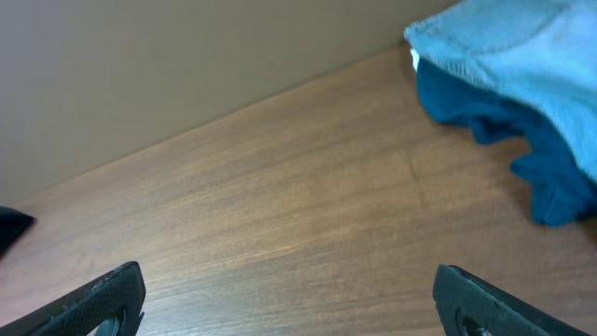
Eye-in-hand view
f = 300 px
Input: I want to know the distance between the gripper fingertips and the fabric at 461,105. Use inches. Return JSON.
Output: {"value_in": 12.7}
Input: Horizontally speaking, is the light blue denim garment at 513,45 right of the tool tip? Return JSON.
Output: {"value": true}
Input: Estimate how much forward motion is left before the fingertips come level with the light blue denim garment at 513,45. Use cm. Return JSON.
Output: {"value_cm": 30.4}
